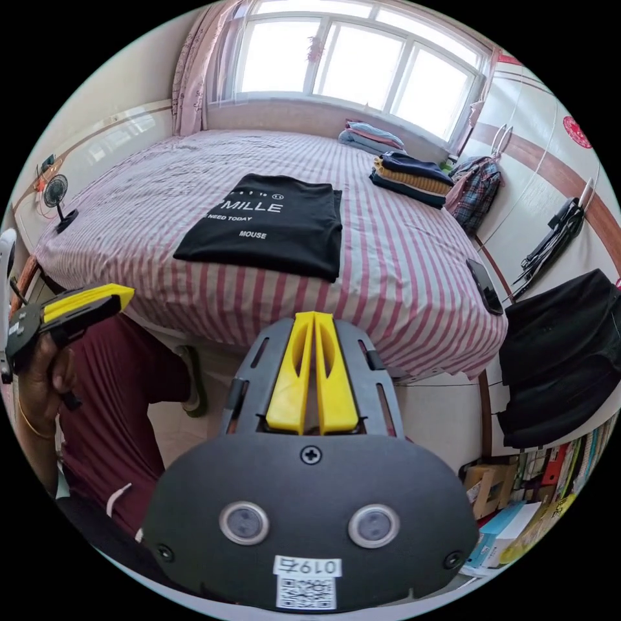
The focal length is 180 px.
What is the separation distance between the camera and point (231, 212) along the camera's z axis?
15.40 inches

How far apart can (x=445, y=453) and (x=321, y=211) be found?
1.406 m

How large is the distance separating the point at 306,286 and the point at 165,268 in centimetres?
32.5

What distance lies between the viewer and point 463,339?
0.397 m

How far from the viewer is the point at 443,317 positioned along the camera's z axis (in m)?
0.371

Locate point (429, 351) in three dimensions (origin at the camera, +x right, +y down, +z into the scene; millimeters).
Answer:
(321, 99, 429)

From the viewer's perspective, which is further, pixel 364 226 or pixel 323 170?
pixel 323 170

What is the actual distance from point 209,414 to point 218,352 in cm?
33.8

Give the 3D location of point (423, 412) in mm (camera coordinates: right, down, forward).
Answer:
(662, 574, 863)

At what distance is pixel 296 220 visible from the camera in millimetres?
392

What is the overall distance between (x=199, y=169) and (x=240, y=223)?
27.40 inches

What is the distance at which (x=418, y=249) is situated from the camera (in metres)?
0.451

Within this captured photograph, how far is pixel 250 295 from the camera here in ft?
1.144

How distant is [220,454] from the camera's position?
42 millimetres

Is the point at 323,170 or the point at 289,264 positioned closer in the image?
the point at 289,264

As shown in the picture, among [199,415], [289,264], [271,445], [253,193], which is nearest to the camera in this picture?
[271,445]

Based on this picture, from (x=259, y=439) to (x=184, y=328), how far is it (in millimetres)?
550

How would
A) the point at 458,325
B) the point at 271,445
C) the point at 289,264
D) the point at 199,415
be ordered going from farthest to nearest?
1. the point at 199,415
2. the point at 458,325
3. the point at 289,264
4. the point at 271,445

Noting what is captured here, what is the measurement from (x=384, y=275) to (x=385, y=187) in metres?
0.681

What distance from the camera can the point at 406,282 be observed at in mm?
380

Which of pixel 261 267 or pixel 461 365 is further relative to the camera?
pixel 461 365

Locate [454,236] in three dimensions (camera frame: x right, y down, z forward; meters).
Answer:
(0.598, -0.330, 0.578)

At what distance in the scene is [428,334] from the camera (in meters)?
0.385
